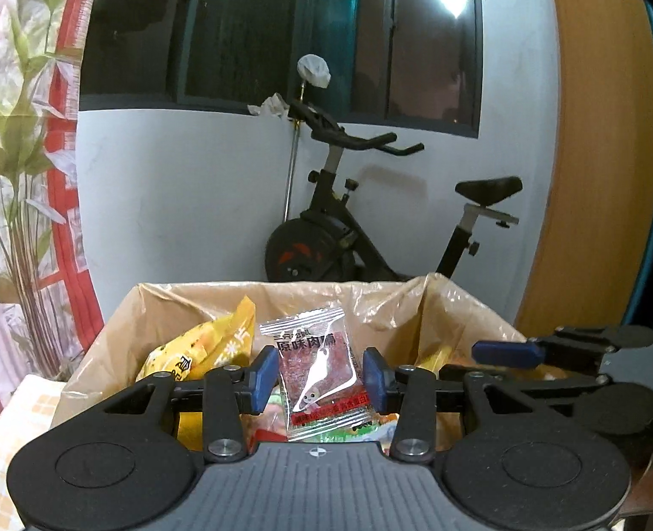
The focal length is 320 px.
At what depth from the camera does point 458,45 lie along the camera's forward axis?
43.89 inches

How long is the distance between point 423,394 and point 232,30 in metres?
1.69

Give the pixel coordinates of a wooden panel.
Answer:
(598, 160)

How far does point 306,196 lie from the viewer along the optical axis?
1.63 meters

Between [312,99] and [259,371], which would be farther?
[312,99]

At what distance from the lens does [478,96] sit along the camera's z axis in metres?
1.10

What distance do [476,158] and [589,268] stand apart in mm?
746

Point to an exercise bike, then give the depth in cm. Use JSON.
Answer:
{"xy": [351, 228], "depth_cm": 126.6}

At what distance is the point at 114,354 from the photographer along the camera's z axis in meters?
0.16

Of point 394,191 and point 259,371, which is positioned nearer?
point 259,371

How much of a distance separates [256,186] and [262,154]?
0.16m

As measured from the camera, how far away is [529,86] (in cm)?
94.1

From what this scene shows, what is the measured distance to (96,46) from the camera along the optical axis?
711 millimetres

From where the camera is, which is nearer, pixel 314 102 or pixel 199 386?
pixel 199 386

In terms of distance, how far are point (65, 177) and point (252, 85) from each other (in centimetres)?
117.3

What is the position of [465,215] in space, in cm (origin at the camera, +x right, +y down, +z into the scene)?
(47.4, -17.2, 101.1)

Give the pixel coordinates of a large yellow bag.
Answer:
(206,347)

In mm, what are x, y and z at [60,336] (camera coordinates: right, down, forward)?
(-550, 142, 478)

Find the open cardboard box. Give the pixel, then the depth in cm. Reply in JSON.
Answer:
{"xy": [125, 326], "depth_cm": 19.0}

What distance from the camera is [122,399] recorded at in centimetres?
7.3

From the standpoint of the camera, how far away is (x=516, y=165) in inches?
42.24
